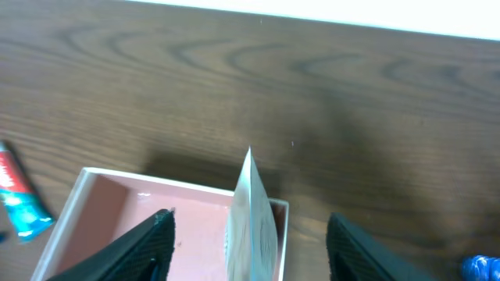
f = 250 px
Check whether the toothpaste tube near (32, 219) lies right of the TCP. No
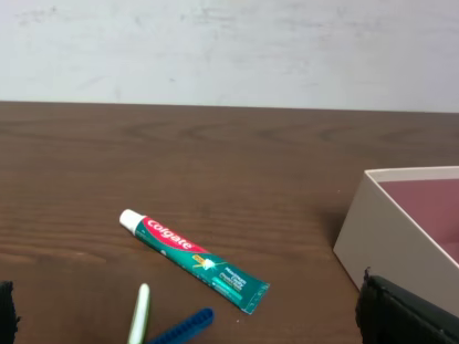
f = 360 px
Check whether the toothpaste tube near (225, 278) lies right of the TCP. Yes
